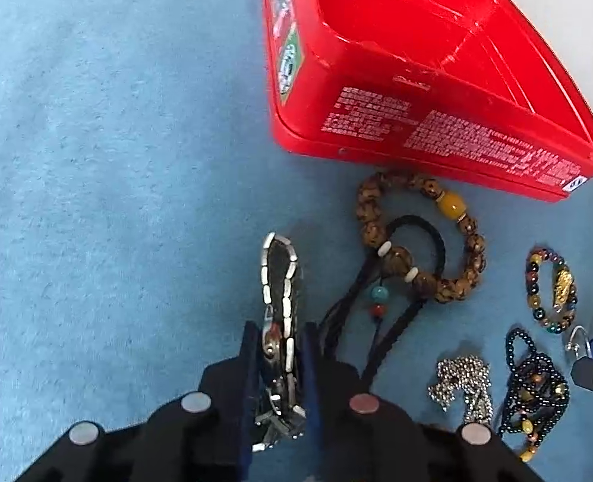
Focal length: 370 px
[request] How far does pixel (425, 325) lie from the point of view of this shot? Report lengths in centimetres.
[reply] Roughly 12.1 cm.
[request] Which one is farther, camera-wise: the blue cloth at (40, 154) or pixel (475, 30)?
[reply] It would be pixel (475, 30).
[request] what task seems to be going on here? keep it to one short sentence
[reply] the gripper seems to be picking up jewelry, maybe to put it in the red container.
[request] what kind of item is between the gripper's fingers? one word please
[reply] bracelet
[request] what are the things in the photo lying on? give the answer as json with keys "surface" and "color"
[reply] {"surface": "cloth", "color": "blue"}
